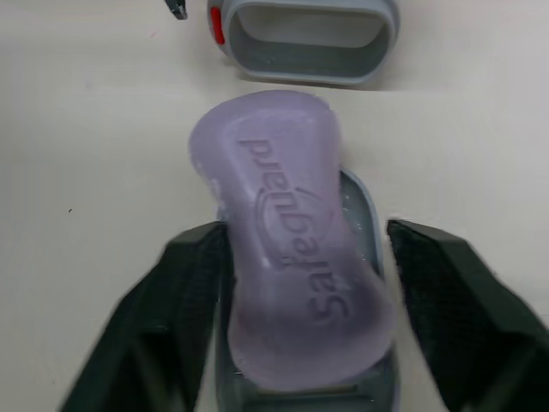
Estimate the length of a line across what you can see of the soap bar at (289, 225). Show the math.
True size ≈ 8.3 cm
Endpoints: (262, 92), (323, 385)
Apparent size = √((323 - 262)² + (385 - 92)²) = 299 px
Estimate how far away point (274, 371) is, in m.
0.079
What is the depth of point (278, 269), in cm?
8.4
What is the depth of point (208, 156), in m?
0.097
